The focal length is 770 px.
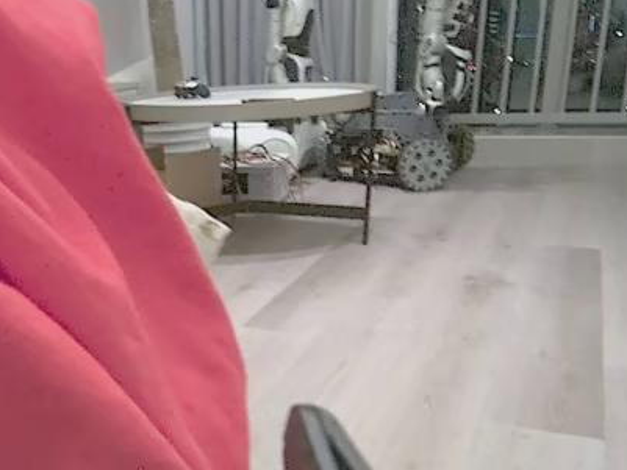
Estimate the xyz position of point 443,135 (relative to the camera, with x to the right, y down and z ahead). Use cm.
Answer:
(50.0, -39.4, 342.8)

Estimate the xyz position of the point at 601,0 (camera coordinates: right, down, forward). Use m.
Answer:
(1.185, -0.986, 3.804)

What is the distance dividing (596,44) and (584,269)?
74.11 inches

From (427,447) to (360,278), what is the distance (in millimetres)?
915

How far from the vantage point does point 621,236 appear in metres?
2.589

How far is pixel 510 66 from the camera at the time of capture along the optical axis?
157.75 inches

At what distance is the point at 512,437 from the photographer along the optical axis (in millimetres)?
1340

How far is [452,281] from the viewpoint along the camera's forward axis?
2153 millimetres

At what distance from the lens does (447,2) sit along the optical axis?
11.102 ft

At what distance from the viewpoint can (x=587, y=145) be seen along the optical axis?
3733 millimetres

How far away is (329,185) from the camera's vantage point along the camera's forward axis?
3.477 meters

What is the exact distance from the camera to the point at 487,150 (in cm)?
387.3

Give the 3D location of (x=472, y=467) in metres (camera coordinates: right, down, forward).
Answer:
(0.235, 0.355, 1.243)

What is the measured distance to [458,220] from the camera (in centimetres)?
279.2
